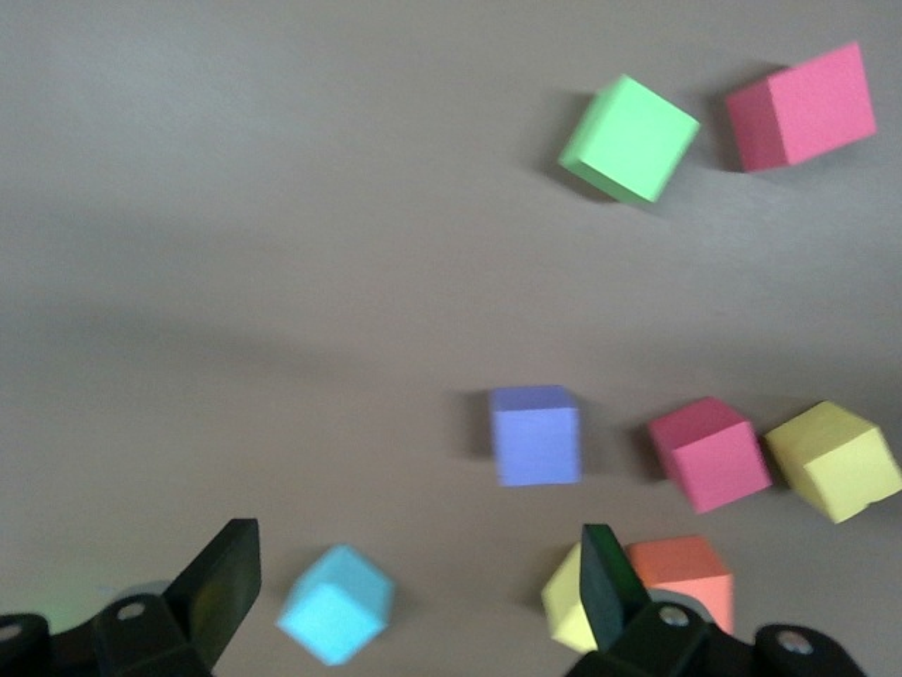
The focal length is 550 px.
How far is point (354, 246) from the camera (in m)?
0.441
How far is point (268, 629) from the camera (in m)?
0.523
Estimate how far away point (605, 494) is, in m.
0.491
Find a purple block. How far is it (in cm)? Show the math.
Location: (533, 416)
Endpoints: (533, 387), (538, 484)
Size in the image = sqrt((538 - 533)^2 + (484 - 387)^2) = 97 px
True size: about 7.9 cm
Distance from the camera = focal length * true size / size in the image = 550 * 7.9 / 97 = 44.8 cm
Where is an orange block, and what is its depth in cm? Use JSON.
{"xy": [684, 564], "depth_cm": 46.5}
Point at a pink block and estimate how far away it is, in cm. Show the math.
Location: (809, 109)
Endpoints: (787, 69), (819, 153)
Size in the image = sqrt((819 - 787)^2 + (153 - 69)^2) = 90 px
True size: about 6.0 cm
Distance from the camera = focal length * true size / size in the image = 550 * 6.0 / 90 = 36.7 cm
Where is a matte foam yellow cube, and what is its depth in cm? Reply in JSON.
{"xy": [835, 457], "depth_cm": 41.9}
